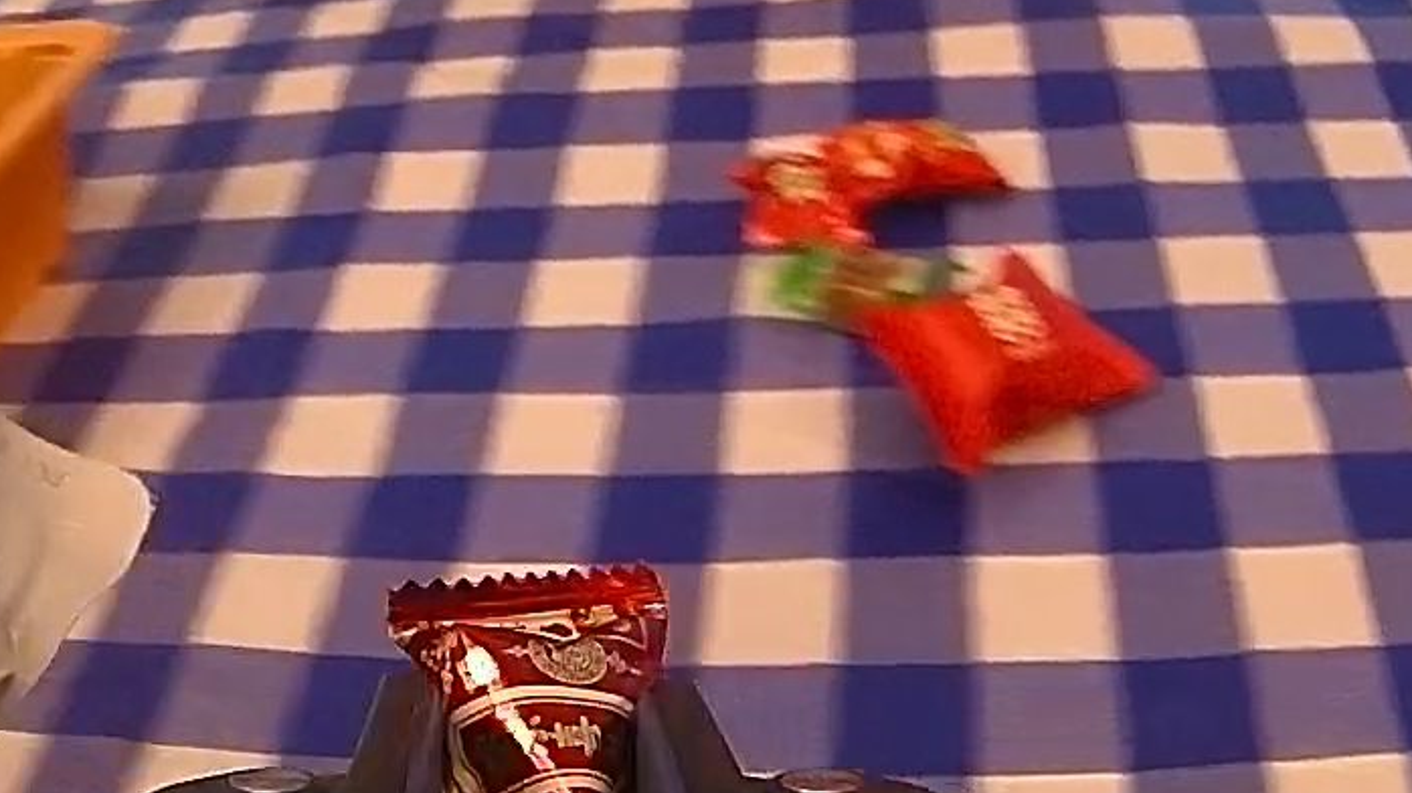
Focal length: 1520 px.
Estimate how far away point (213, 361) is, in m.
0.404
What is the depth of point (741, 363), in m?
0.365
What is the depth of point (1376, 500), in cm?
29.1
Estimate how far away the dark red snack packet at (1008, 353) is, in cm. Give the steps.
Real size ≈ 3.5 cm
Edge pixels: (976, 283), (1042, 425)
Size in pixels = √((1042 - 976)² + (425 - 283)²) = 157 px
Depth = focal length · real size / size in pixels = 1520 · 3.5 / 157 = 33.9 cm
